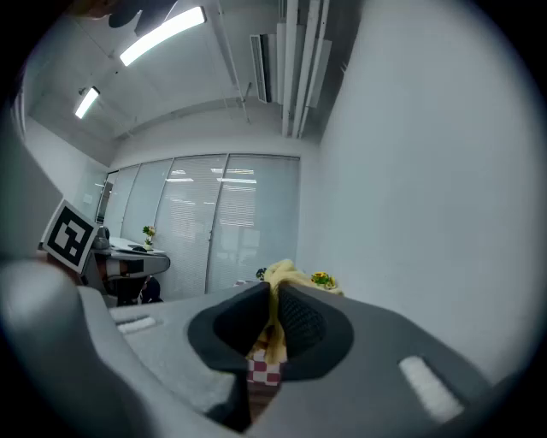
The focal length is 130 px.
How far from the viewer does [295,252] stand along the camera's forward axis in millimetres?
1501

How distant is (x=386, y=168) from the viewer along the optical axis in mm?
504

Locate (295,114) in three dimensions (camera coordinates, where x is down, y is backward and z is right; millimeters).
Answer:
(-1433, -1465, 276)

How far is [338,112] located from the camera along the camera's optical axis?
106.0 centimetres

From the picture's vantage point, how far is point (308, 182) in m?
1.683

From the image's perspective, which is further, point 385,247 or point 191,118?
point 191,118

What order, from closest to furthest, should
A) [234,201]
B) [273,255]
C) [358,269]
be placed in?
[358,269]
[273,255]
[234,201]

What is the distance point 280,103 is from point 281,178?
104.4 centimetres

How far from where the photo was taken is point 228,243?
5.039 feet

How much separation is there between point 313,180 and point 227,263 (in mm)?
1571

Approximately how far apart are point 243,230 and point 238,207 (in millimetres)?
317

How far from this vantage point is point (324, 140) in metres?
1.589

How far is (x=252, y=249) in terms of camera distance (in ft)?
4.978

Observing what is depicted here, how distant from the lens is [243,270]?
146.2 centimetres

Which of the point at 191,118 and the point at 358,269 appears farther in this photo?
the point at 191,118

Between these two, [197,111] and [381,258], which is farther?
[197,111]

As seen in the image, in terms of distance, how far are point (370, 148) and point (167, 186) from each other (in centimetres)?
263.1

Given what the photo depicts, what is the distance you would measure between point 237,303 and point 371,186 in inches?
33.52

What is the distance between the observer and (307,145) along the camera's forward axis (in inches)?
72.18

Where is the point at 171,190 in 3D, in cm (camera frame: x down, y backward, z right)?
(-45.5, -171.0, -166.9)

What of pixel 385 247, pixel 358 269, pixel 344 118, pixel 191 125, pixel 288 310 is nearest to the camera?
pixel 288 310

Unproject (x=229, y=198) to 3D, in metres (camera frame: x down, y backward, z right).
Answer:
(-0.280, -1.673, -0.620)

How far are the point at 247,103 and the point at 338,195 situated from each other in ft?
8.465
